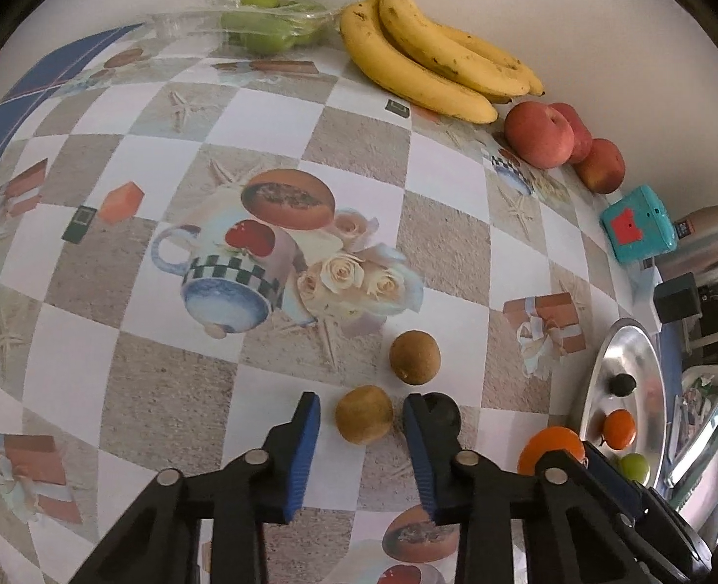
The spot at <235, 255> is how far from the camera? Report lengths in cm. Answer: 14.1cm
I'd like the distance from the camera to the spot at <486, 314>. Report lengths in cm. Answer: 17.2cm
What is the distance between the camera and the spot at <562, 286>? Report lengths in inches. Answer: 8.1in
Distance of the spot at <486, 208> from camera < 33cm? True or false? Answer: True
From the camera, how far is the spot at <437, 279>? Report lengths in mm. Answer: 169mm
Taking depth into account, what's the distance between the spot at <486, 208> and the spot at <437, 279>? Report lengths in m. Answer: 0.079m
